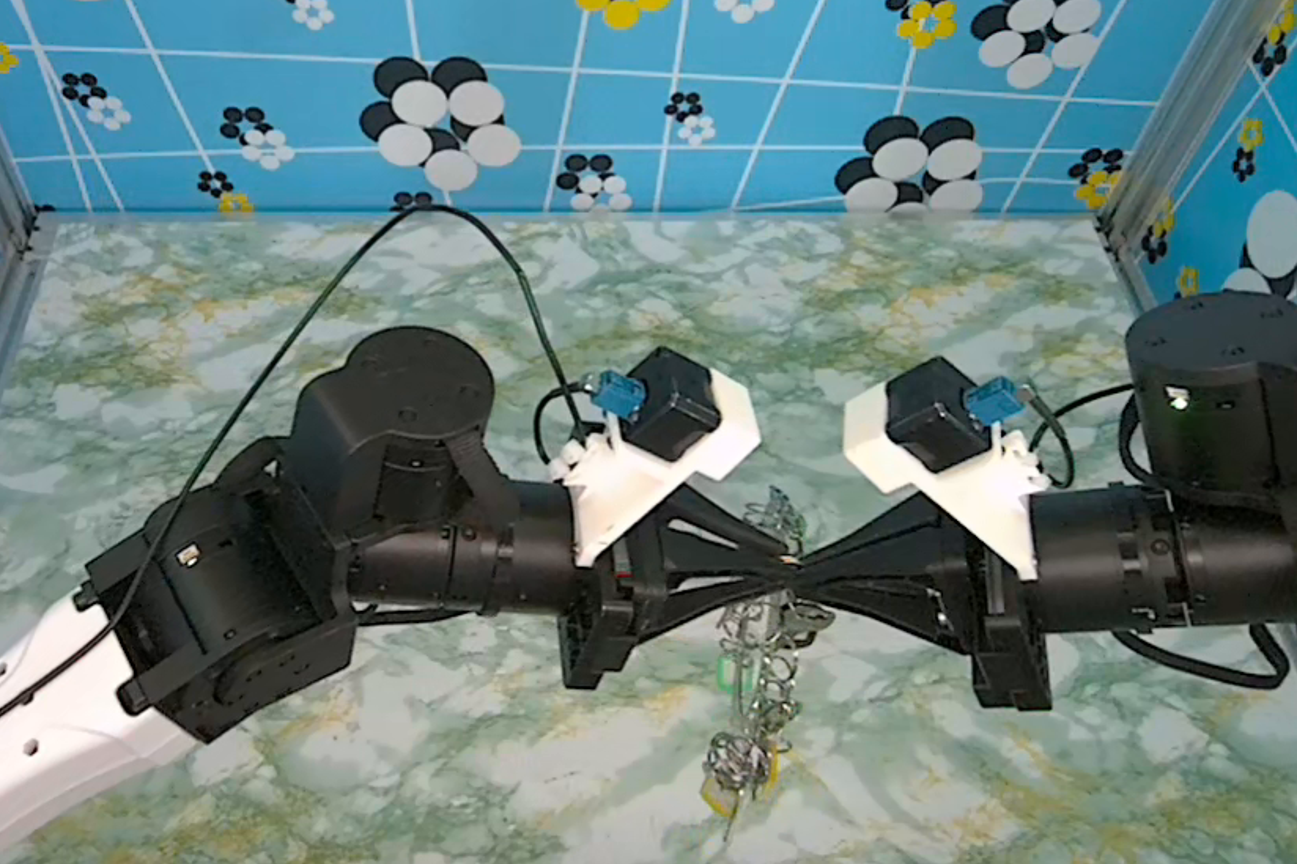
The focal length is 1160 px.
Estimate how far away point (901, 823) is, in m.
0.84
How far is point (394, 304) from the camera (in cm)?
115.7
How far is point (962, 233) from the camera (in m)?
1.21
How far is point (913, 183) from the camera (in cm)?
123.6
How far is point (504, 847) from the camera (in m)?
0.83
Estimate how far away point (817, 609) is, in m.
0.54
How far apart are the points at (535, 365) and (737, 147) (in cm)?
32.6
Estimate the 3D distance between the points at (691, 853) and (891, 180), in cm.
72.7
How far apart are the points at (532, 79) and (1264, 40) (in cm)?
66.0
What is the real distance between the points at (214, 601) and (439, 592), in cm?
9.2
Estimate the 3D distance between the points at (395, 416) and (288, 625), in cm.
9.0
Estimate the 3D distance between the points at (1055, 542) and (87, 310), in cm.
94.2
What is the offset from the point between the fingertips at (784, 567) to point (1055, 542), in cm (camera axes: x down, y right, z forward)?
-2.4, 9.0, -6.6
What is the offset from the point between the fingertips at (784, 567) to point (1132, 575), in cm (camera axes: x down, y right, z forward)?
-1.4, 11.3, -8.0
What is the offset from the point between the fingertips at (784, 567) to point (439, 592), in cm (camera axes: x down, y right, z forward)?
0.0, -15.2, -4.8
